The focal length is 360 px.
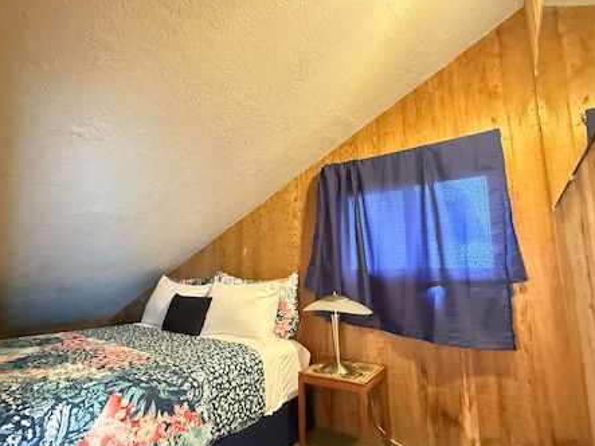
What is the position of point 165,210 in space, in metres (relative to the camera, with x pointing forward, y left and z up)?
(2.32, 0.89, 0.09)

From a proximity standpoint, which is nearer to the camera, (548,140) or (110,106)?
(110,106)

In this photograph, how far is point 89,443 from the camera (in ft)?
3.73

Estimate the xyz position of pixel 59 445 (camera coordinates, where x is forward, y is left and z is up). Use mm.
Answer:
(1067, 757, -705)

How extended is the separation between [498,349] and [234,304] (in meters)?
1.52

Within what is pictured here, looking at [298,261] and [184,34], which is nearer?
[184,34]

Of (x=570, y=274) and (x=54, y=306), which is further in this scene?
(x=54, y=306)

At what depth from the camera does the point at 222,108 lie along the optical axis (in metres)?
1.75

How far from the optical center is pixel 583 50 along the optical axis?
1.37 meters

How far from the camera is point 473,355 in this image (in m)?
2.02

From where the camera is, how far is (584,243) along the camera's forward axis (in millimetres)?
1118

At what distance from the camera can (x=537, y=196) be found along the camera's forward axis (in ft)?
6.40

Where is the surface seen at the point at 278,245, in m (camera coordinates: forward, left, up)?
(2.71, 0.16, -0.17)

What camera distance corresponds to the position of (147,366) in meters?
1.60

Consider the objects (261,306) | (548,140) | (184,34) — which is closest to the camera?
(184,34)

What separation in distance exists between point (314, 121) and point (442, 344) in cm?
145

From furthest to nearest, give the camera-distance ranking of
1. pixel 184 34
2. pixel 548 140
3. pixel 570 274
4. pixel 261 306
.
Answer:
1. pixel 261 306
2. pixel 548 140
3. pixel 570 274
4. pixel 184 34

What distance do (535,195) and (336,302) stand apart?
1.17m

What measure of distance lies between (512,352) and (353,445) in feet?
3.43

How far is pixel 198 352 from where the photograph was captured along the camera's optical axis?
74.6 inches

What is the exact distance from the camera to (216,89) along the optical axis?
1619 millimetres

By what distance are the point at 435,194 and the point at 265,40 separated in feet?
4.07

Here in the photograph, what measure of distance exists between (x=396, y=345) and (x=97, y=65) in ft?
6.99
